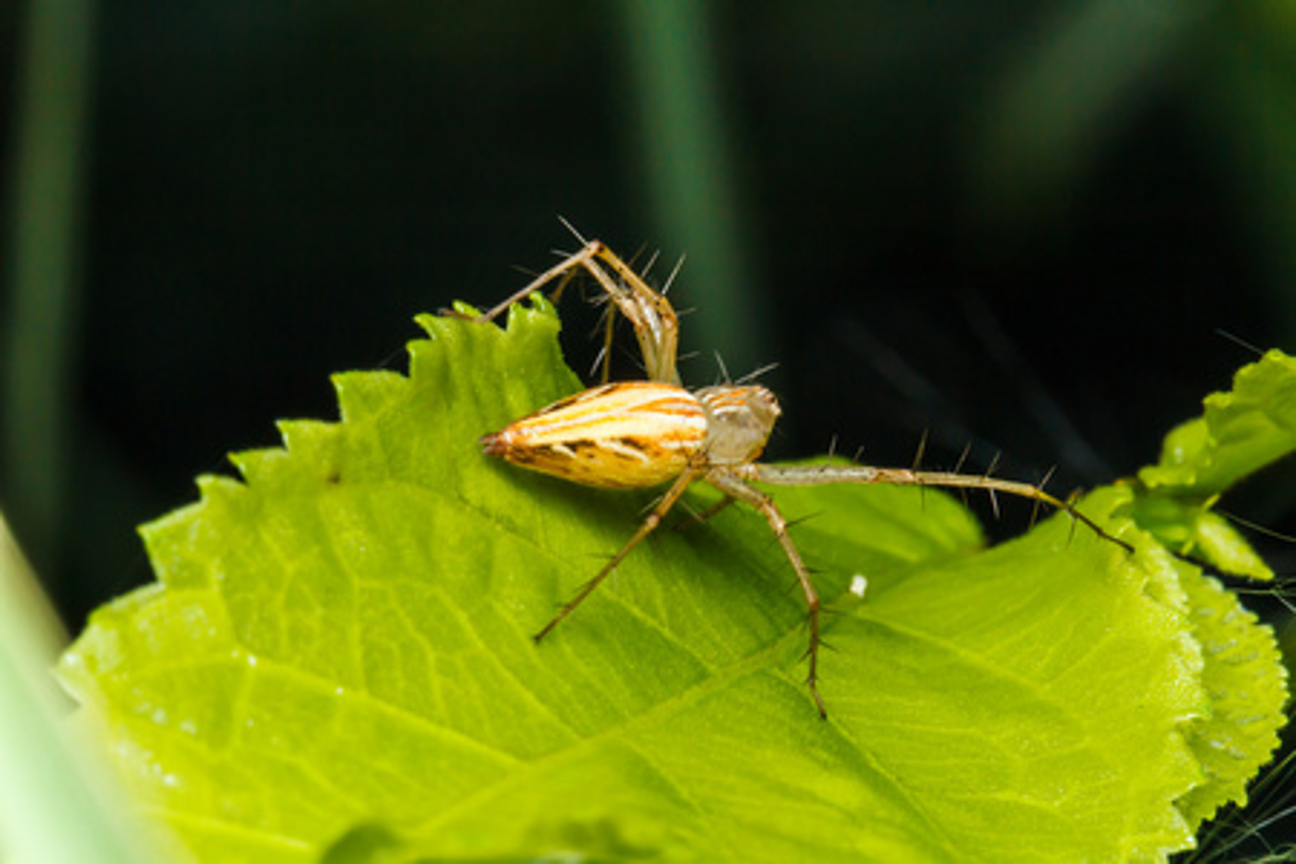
Q: Depth estimate for the spider seen at column 684, row 436, please. Use a full sentence.
A: Measured from the camera, the spider seen at column 684, row 436 is 6.8 cm away.
Q: Depth of point column 750, row 689 from the viewer? Use a full sentence.
A: The distance between the lens and point column 750, row 689 is 6.4 cm.
Q: Which one is more distant from the lens: point column 289, row 298 or point column 361, row 712? Use a full sentence.
A: Of point column 289, row 298 and point column 361, row 712, the camera is farther from point column 289, row 298.
Q: How much distance lies between point column 361, row 712 and the spider seen at column 684, row 436, point to point? Use a full sentence.
A: Between point column 361, row 712 and the spider seen at column 684, row 436, the distance is 1.8 cm.
Q: Can you tell how far point column 1136, row 669 is from the camera? Use a full sentence.
A: The distance between the camera and point column 1136, row 669 comes out to 6.4 cm.
Q: Not the pixel distance, the real one: how far is point column 1136, row 669 from point column 289, row 298? Use a full sentence.
A: The real-world distance between point column 1136, row 669 and point column 289, row 298 is approximately 4.3 cm.
